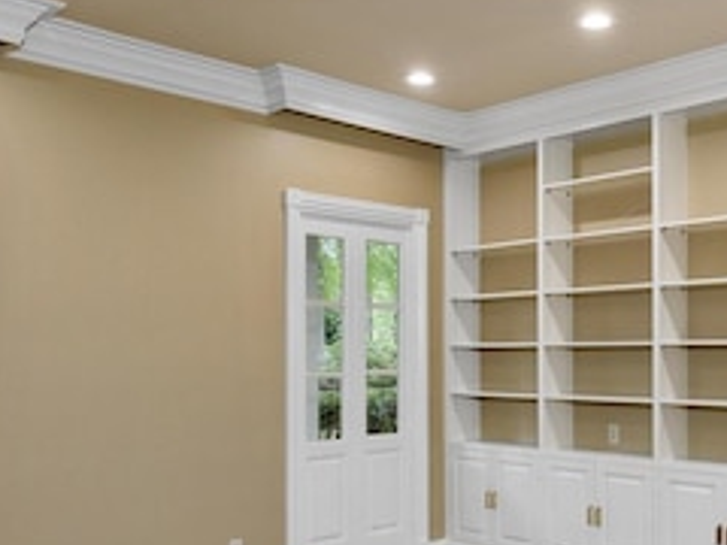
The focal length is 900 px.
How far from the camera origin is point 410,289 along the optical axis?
5.93m

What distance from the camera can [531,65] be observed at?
4.91 m

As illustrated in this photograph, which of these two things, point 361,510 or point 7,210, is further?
point 361,510

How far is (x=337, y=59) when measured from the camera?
16.2ft

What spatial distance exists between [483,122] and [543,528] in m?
2.63

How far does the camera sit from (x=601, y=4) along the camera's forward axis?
4.00 metres

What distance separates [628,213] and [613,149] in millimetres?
442

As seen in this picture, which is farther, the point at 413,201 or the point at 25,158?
the point at 413,201

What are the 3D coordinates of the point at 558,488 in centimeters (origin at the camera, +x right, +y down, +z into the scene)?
(119, 131, 523)

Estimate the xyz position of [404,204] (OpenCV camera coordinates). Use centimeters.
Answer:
(30, -43, 593)

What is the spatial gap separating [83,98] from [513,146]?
2.53 meters

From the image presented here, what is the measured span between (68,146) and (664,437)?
338cm

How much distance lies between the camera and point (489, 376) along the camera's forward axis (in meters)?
6.12

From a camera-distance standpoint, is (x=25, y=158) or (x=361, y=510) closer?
(x=25, y=158)

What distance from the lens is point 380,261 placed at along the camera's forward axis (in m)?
5.83

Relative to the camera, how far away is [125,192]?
483cm

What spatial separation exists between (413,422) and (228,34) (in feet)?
8.53

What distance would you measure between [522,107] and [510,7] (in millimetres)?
1579

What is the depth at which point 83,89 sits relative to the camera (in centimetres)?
477

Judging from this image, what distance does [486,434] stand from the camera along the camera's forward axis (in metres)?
6.09

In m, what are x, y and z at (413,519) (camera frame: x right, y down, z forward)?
(0.34, 1.61, 5.78)
